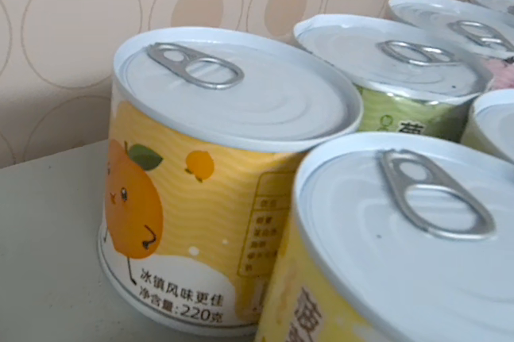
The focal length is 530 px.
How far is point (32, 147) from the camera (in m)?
0.46
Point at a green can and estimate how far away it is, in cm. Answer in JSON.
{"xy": [419, 79], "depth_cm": 18.2}
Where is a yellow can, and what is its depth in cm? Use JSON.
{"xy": [228, 103], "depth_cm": 14.8}
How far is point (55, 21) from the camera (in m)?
0.42
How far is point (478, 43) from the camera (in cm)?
23.2
